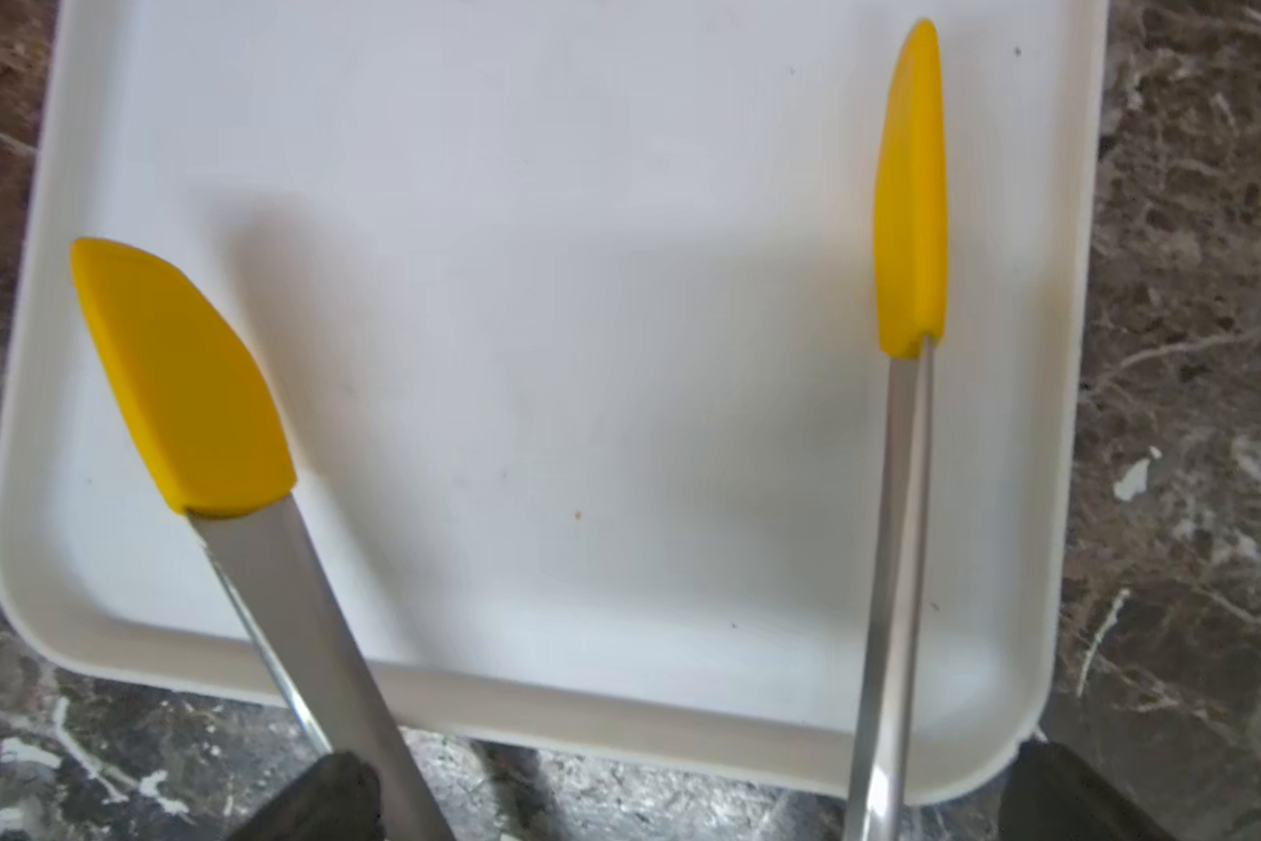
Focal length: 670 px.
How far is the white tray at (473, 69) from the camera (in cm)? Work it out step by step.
True span ≈ 28.7 cm
Opposite edges: (29, 222), (1080, 311)
Span in the image = √((1080 - 29)² + (311 - 222)²) = 1055 px
Depth = focal length · true span / span in the image = 670 · 28.7 / 1055 = 18.2 cm
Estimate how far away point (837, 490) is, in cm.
16.9
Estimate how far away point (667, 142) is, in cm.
17.6
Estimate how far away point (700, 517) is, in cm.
17.1
